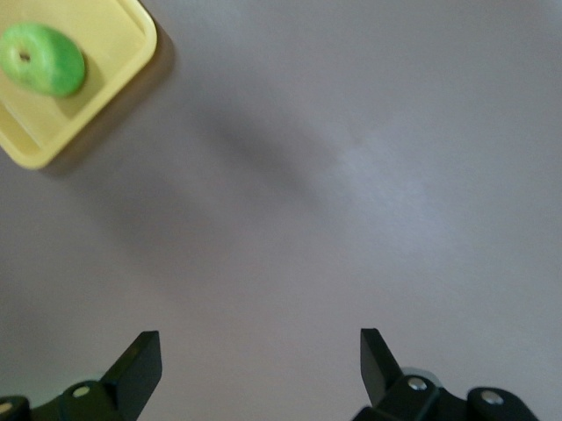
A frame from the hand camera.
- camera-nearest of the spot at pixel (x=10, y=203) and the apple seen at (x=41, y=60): The apple seen at (x=41, y=60)
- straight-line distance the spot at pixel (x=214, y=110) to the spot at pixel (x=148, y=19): 5.0 inches
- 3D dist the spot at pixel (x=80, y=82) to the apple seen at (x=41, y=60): 2.1 inches
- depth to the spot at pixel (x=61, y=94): 16.4 inches
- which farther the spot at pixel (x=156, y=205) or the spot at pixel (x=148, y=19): The spot at pixel (x=156, y=205)
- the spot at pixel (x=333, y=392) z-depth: 18.7 inches
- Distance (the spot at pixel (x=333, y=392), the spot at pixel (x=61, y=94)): 20.9 inches
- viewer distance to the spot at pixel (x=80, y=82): 16.9 inches
